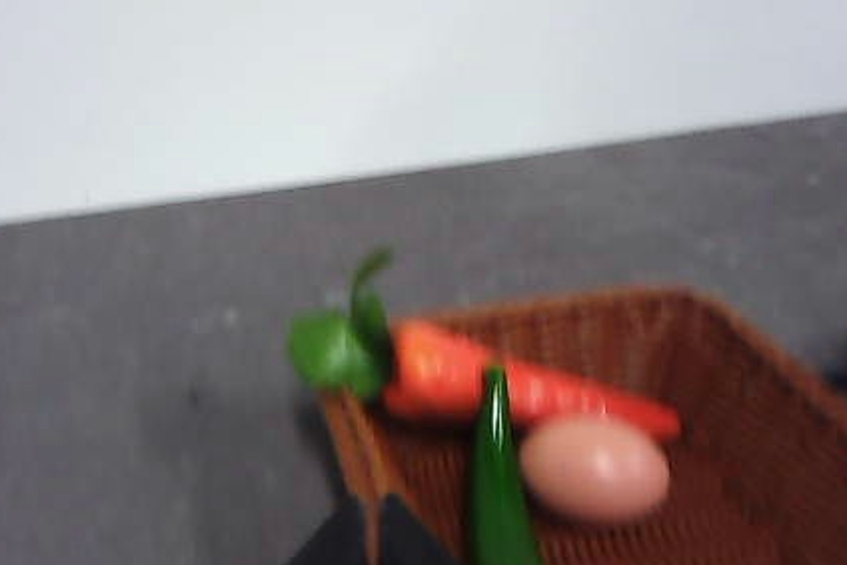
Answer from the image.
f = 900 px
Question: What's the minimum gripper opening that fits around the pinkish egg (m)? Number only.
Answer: 0.057

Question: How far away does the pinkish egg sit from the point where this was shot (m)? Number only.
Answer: 0.355

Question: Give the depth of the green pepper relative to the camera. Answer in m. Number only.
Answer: 0.337

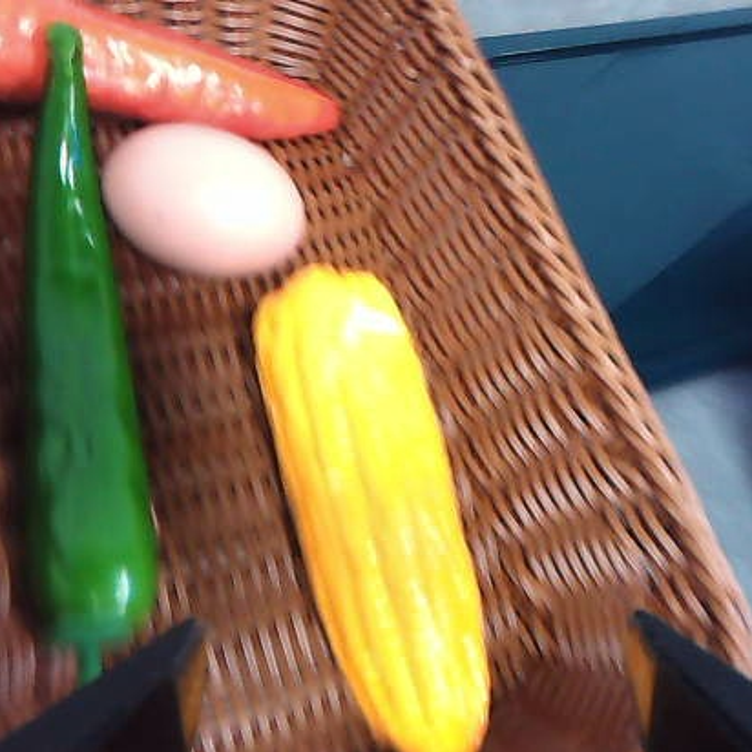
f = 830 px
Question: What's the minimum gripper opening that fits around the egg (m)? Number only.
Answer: 0.058

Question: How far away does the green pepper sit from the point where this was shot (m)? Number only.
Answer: 0.223

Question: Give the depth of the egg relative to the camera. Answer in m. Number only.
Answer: 0.242

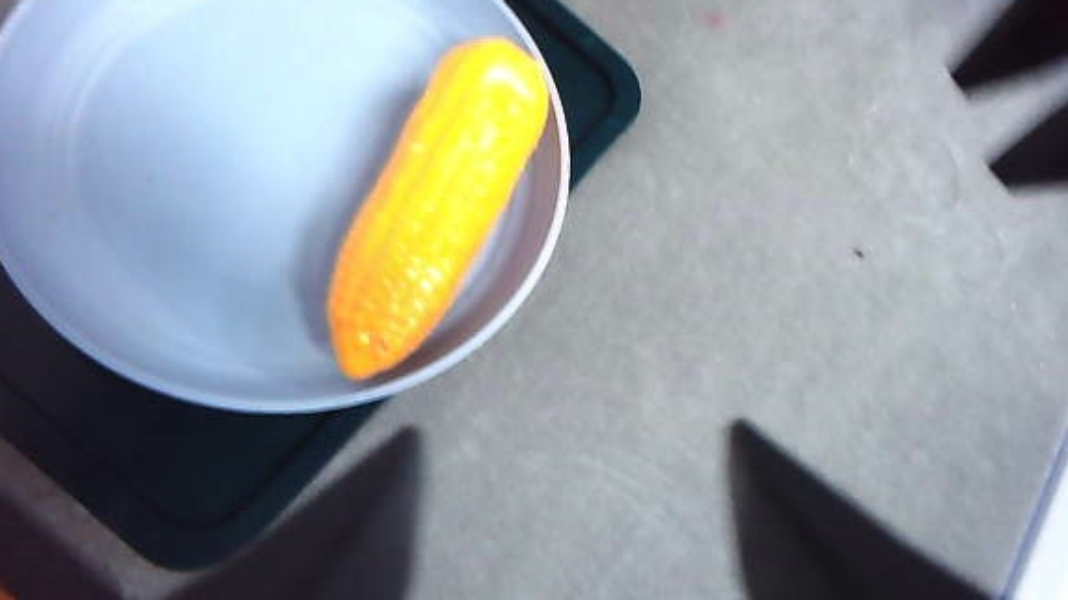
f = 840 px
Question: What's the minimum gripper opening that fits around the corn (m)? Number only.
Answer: 0.044

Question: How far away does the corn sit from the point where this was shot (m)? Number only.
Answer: 0.290

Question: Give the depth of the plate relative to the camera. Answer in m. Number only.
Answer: 0.317

